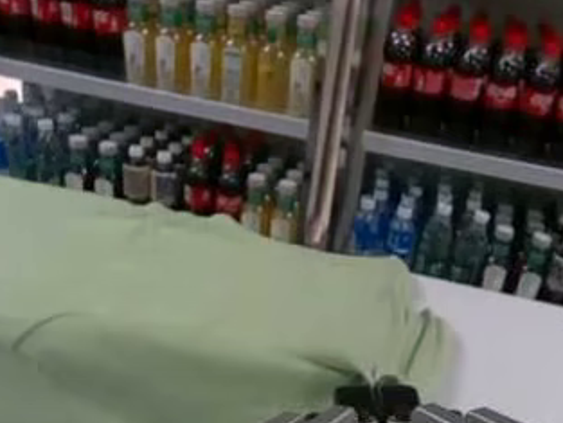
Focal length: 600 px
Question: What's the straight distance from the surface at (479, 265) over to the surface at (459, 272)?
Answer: Straight line: 0.05 meters.

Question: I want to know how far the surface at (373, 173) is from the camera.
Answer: Close to 1.42 meters.

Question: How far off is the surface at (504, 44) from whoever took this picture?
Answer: I'd say 1.13 meters.

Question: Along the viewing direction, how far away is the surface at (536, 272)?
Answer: That's 1.21 meters.

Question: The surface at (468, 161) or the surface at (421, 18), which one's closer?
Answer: Looks like the surface at (468, 161).

